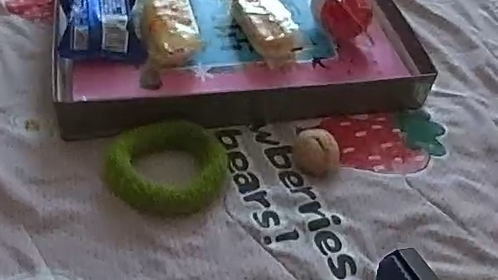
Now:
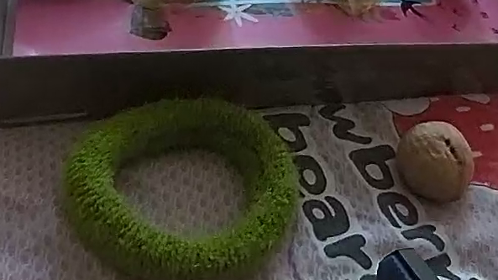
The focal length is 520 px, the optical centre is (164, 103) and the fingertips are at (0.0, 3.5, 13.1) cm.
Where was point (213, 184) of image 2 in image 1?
[183, 165]
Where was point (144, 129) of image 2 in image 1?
[146, 137]
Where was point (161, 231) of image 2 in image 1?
[154, 184]
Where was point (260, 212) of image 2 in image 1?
[206, 176]
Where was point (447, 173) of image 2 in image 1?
[316, 157]
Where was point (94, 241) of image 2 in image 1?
[120, 192]
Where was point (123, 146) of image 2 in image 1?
[135, 146]
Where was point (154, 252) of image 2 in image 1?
[150, 193]
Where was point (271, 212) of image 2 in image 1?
[212, 177]
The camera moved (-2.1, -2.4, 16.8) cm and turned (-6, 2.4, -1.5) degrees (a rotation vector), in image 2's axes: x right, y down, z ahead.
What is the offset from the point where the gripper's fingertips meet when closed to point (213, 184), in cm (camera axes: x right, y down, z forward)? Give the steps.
Match in image 1: (183, 165)
Lens distortion: small
Without the rotation = (183, 165) rotated by (6, -2.4, 1.5) degrees = (160, 110)
Disparity in y = 110 - 184 = -74 px
Pixels from centre = 110 - 103 = 7 px
Depth = (focal length * move down - pixels from centre * move ahead) / disparity = (520 * (-2.4) - 7 * 16.8) / (-74) = (-1248 - 117.6) / (-74) = -1365.6 / (-74) = 18.5 cm
Right of the camera = (x - centre x) * depth / focal length = (213 - 164) * 18.5 / 520 = 1.7 cm
Down from the camera = (y - centre y) * depth / focal length = (184 - 103) * 18.5 / 520 = 2.9 cm
Offset = (right, down, depth) - fingertips = (1.7, 2.9, 18.5) - (0.0, 3.5, 13.1) = (1.7, -0.6, 5.4) cm
Between the fingers? no
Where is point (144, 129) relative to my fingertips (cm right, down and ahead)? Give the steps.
Match in image 1: (146, 137)
Lens distortion: small
Without the rotation = (146, 137) rotated by (6, -2.4, 1.5) degrees = (124, 82)
Disparity in y = 82 - 129 = -47 px
Pixels from centre = 82 - 103 = -21 px
Depth = (focal length * move down - pixels from centre * move ahead) / disparity = (520 * (-2.4) - (-21) * 16.8) / (-47) = (-1248 - (-352.8)) / (-47) = -895.2 / (-47) = 19.0 cm
Right of the camera = (x - centre x) * depth / focal length = (144 - 164) * 19.0 / 520 = -0.7 cm
Down from the camera = (y - centre y) * depth / focal length = (129 - 103) * 19.0 / 520 = 0.9 cm
Offset = (right, down, depth) - fingertips = (-0.7, 0.9, 19.0) - (0.0, 3.5, 13.1) = (-0.7, -2.6, 5.9) cm
Between the fingers? no
